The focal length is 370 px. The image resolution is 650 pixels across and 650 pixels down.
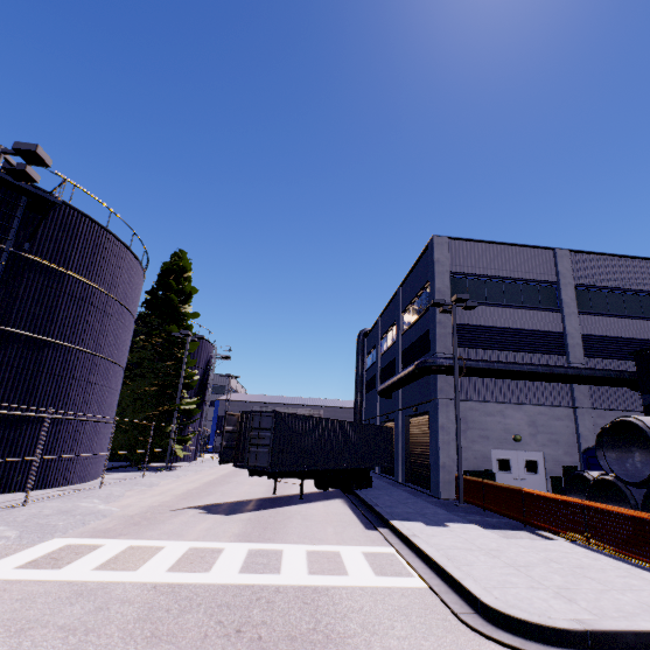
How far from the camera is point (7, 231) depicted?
1538 cm

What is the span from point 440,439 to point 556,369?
7.36m

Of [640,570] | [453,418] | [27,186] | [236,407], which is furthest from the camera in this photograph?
[236,407]

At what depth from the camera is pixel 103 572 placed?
7.24 meters

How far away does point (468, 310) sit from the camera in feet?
71.9

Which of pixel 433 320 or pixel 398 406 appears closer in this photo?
pixel 433 320

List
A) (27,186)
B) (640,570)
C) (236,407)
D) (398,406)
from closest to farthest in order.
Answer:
(640,570), (27,186), (398,406), (236,407)

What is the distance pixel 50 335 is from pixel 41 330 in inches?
16.0

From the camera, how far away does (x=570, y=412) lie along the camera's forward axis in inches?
807

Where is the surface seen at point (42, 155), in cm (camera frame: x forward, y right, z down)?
(1102, -799, -478)

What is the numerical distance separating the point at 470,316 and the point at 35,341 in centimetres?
2145

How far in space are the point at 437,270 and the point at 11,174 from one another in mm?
19465

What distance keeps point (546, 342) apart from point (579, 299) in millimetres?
4007

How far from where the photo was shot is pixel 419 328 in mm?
24910

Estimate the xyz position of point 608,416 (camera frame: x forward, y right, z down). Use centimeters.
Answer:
(2060, 1623, 523)

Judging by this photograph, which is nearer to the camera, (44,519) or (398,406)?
(44,519)

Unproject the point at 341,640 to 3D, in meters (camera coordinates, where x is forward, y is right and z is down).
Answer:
(5.07, 0.24, 4.36)

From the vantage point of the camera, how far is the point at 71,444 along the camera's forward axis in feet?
56.9

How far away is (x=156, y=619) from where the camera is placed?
5.49 metres

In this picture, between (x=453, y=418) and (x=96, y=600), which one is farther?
(x=453, y=418)

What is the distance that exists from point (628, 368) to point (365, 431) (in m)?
16.2

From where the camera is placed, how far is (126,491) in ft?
56.3

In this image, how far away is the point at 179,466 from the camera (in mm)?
31111
